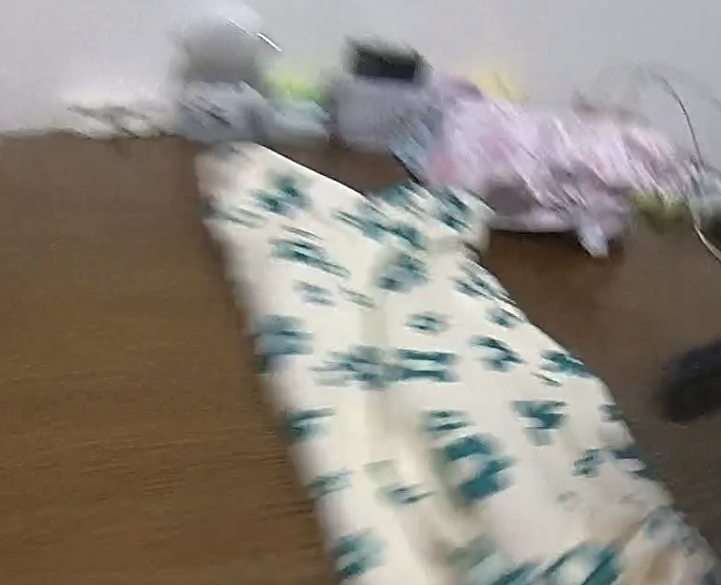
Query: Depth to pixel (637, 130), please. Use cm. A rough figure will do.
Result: Looks like 50 centimetres.
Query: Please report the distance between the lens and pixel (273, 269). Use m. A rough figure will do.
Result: Close to 0.36 metres.
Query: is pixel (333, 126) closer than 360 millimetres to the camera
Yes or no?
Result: No.
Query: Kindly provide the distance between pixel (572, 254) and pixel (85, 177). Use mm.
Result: Roughly 382 millimetres.
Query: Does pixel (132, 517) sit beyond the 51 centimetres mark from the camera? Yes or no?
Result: No.
